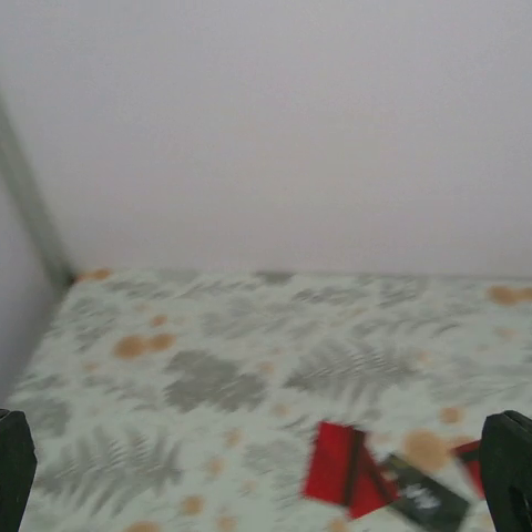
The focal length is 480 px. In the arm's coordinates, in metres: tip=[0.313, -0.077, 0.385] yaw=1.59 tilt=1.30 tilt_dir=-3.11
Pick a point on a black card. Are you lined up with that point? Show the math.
Black card: pixel (428, 503)
Spot straight below the gripper: below the picture
Error right in the picture ≈ 0.137 m
Error up in the picture ≈ 0.143 m
Picture right, in the arm's axes = (cos(yaw), sin(yaw)) = (cos(1.59), sin(1.59)) = (-0.019, 1.000)
Picture up, in the arm's axes = (-sin(yaw), cos(yaw)) = (-1.000, -0.019)
Move = error right × picture right + error up × picture up = 0.137 × (-0.019, 1.000) + 0.143 × (-1.000, -0.019) = (-0.146, 0.134) m
New position = tip + move = (0.313, -0.077) + (-0.146, 0.134) = (0.167, 0.057) m
Distance to move = √((-0.146)² + 0.134²) = 0.198 m
Lined up (within 0.02 m)? 0.198 ≥ 0.02, so no
